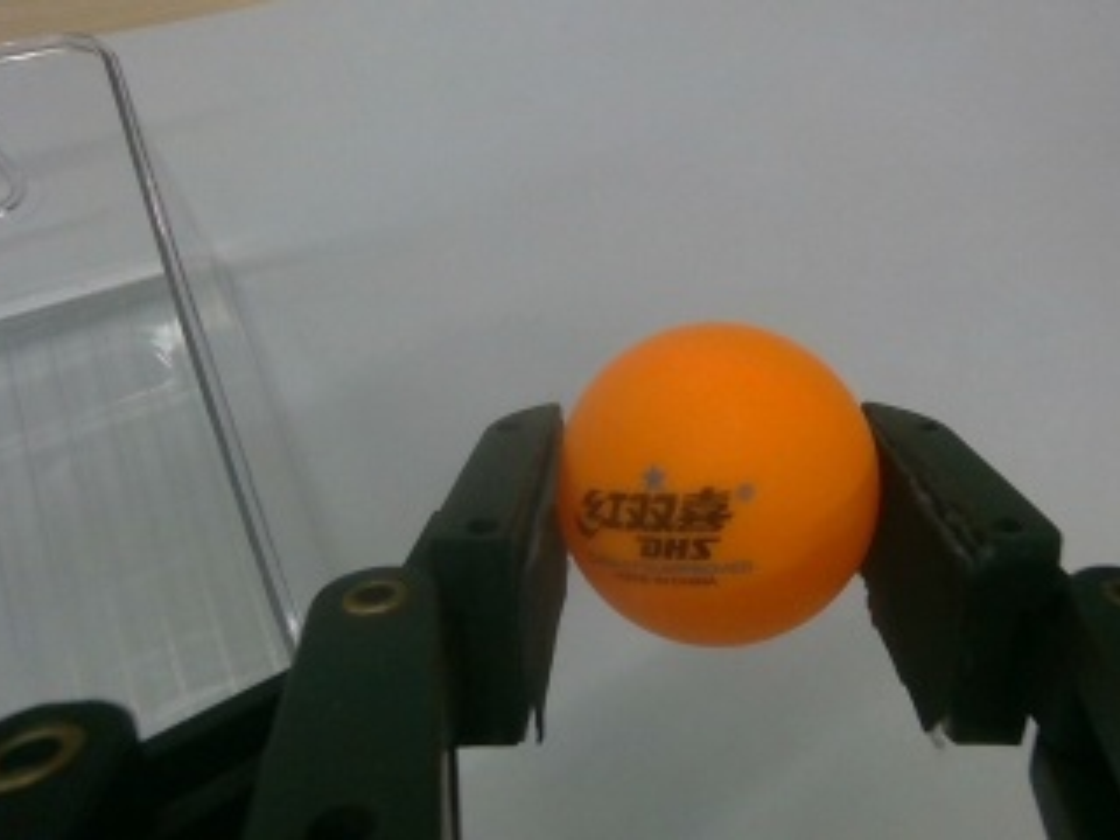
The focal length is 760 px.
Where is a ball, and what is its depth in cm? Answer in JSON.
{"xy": [712, 481], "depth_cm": 6.9}
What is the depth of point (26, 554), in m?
0.192
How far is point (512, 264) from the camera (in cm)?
25.0
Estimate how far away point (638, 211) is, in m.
0.267
